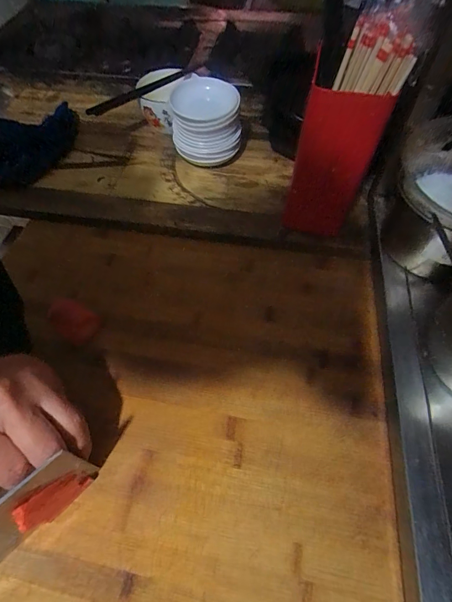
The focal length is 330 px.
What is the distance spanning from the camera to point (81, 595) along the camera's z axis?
247 millimetres

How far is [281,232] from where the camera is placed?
0.43m

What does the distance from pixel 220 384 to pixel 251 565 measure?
0.479 ft

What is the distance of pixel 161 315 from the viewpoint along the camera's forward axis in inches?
15.05

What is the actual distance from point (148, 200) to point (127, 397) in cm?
26.9

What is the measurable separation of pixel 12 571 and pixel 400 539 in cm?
30.4

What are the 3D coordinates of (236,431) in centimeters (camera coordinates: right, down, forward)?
(1.0, 12.1, 31.0)

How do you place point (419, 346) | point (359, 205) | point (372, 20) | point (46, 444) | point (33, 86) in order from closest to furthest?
point (46, 444), point (372, 20), point (419, 346), point (359, 205), point (33, 86)

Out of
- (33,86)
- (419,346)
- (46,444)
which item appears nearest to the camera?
(46,444)

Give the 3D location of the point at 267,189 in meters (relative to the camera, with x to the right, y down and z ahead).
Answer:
(0.058, -0.158, 0.472)

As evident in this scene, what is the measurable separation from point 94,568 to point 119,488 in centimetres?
5.4

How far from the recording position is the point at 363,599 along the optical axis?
0.24 meters

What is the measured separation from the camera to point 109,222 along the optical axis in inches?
17.69

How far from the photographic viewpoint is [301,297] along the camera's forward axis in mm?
395

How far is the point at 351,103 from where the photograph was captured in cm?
29.8

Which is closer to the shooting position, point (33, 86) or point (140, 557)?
point (140, 557)

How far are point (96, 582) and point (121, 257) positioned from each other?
0.32 m

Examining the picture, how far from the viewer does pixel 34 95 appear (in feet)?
2.01

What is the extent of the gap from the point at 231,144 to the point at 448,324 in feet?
1.15

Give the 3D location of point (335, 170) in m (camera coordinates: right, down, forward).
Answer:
(0.127, -0.151, 0.387)

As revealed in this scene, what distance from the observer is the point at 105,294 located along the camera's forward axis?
0.40 metres

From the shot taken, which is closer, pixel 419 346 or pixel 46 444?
pixel 46 444

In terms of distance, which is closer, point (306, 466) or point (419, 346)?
point (306, 466)
